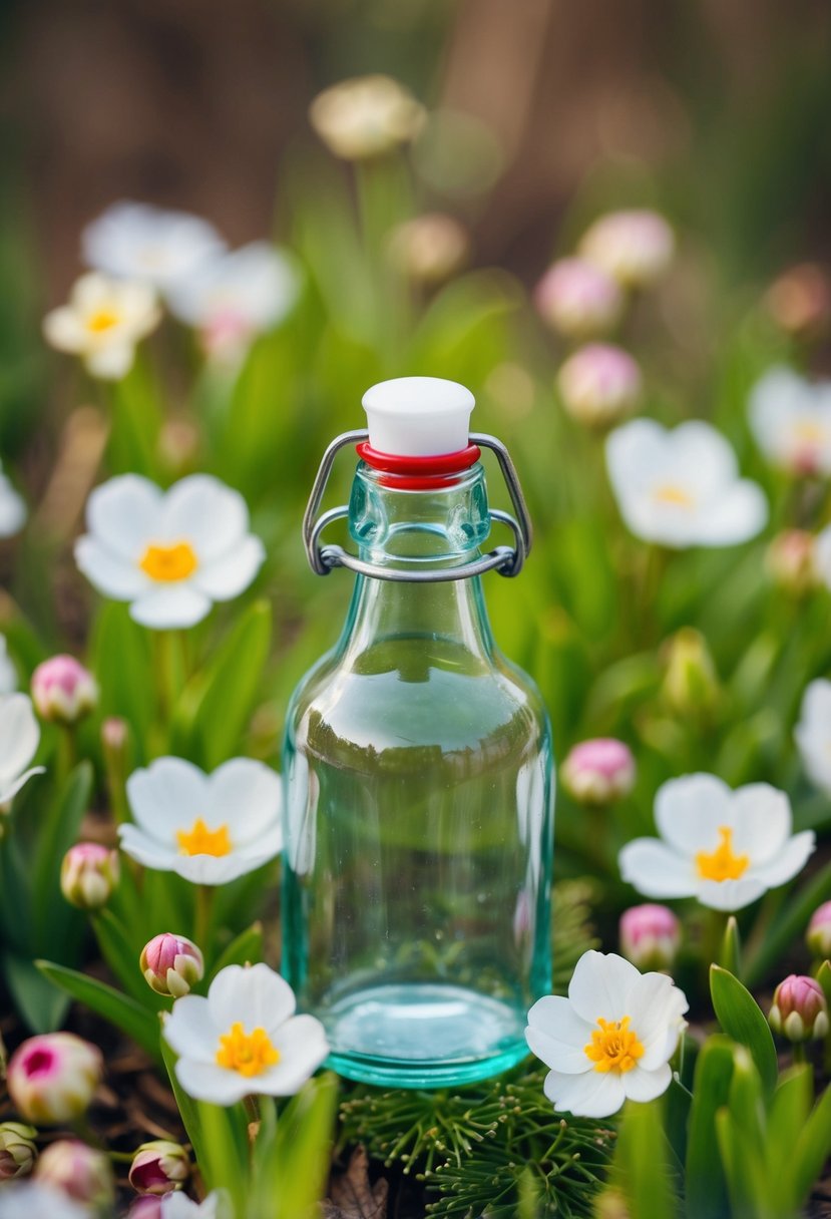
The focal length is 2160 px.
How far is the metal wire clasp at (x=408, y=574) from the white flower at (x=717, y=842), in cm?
10.9 centimetres
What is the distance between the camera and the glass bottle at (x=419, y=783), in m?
0.495 metres
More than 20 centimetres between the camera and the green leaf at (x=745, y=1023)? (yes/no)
yes
